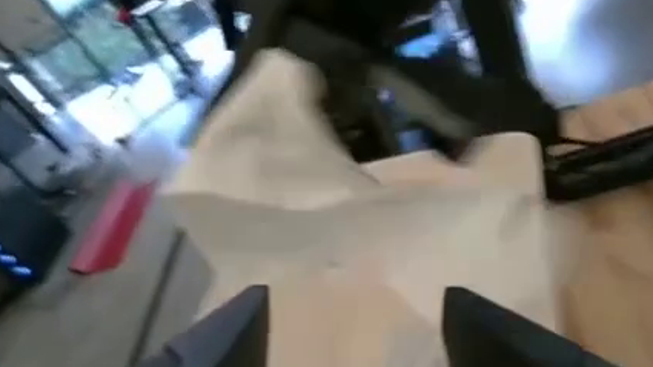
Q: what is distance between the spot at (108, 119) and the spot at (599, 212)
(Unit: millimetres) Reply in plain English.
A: Straight-line distance, the spot at (108, 119) to the spot at (599, 212): 4915mm.
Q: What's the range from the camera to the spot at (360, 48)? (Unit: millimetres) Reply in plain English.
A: From the lens, the spot at (360, 48) is about 223mm away.
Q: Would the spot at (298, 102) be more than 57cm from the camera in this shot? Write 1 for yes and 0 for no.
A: 0
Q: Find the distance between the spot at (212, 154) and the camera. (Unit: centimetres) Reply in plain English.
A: The estimated depth of the spot at (212, 154) from the camera is 23.2cm.
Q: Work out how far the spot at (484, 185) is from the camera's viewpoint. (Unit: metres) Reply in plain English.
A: In this image, the depth of the spot at (484, 185) is roughly 0.428m.
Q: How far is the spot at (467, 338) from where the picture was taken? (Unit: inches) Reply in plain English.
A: The estimated depth of the spot at (467, 338) from the camera is 3.5in.
